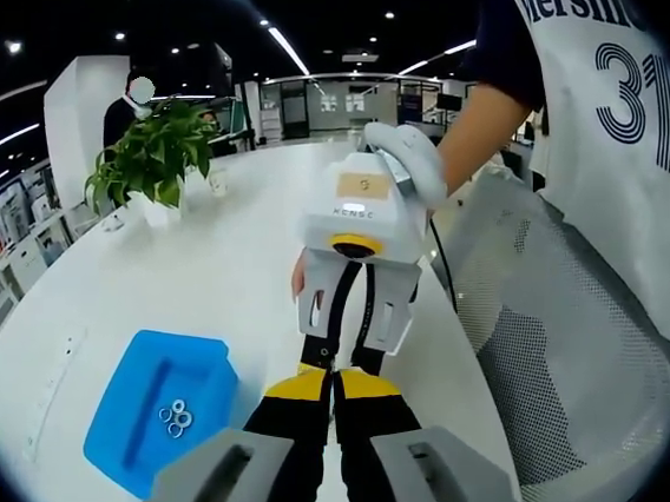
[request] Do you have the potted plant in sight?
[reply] Yep
